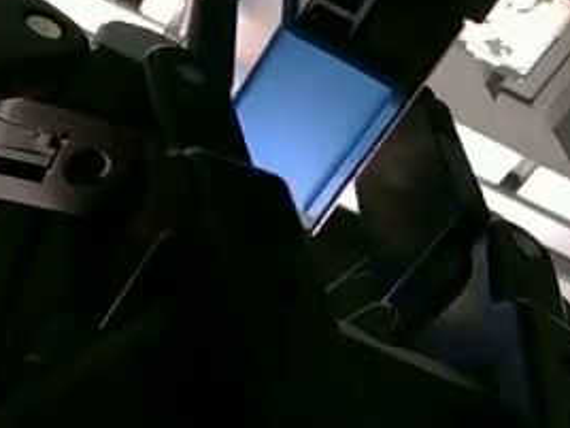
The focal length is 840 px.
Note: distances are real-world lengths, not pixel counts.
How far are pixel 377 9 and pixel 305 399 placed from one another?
69 mm

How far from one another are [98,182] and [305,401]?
4.7 cm

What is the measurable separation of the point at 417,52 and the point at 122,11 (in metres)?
0.182

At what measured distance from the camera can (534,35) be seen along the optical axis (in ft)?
0.884

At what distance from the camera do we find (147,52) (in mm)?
119

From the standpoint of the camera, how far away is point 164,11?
0.285 m

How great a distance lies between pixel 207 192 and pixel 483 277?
0.145 ft

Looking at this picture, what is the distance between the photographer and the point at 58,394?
0.233 ft

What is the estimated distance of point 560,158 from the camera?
0.311 m

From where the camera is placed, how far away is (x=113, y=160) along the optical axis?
0.346 feet

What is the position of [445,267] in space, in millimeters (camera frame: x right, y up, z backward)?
(24, -8, -126)

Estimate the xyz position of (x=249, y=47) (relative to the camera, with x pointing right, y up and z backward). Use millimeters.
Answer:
(-6, 27, -136)

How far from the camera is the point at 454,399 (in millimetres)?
91

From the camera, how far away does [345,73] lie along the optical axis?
0.407ft

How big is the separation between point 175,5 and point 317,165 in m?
0.169

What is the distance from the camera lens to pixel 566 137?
0.959 feet

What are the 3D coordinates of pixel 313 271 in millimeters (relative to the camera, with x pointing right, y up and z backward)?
(3, -6, -88)
